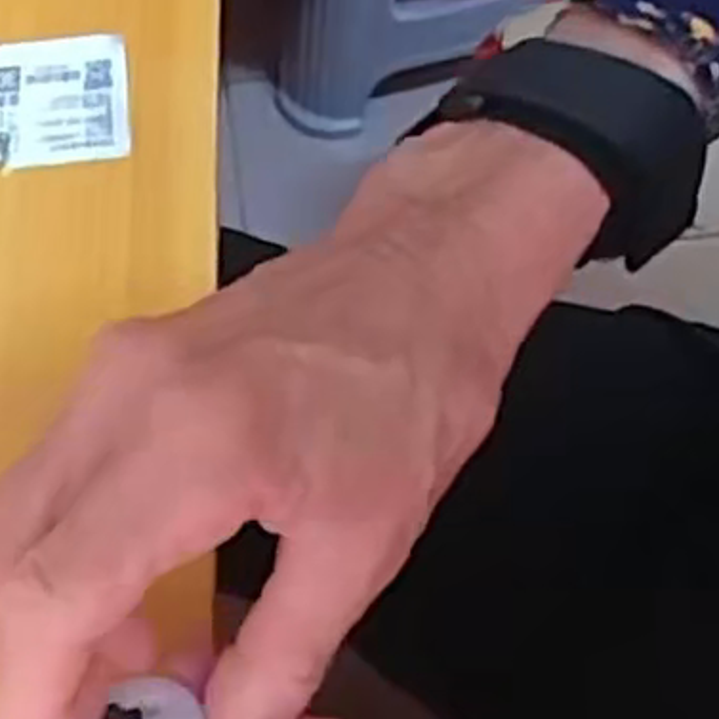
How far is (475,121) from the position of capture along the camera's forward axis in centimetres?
28.9

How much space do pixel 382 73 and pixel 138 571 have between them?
740 millimetres

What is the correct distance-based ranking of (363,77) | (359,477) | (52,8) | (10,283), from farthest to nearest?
(363,77)
(52,8)
(10,283)
(359,477)

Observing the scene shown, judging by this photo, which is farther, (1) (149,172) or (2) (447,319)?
(1) (149,172)

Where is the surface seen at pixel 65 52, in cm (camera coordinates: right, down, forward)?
(-9.5, -10.0, 40.0)

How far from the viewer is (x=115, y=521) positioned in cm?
22.4

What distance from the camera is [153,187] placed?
1.259ft

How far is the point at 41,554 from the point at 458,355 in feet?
0.309

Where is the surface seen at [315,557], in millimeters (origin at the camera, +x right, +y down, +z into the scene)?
(-9, 41, 254)

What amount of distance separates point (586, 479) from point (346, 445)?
0.781 ft

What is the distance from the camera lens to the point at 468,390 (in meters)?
0.262

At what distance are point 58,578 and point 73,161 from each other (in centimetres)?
19.5

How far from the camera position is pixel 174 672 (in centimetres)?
27.5

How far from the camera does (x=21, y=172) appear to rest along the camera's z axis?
0.380 metres

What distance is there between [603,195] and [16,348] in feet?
0.590

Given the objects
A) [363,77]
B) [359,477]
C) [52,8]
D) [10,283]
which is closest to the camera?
[359,477]

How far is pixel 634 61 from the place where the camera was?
0.283 meters

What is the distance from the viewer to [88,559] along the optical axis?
22.1cm

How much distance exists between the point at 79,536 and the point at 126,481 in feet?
0.043

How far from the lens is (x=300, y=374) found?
239 millimetres

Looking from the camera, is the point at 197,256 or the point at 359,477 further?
the point at 197,256

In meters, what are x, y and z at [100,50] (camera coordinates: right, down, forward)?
(-0.085, -0.101, 0.401)

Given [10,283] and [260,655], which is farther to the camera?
[10,283]
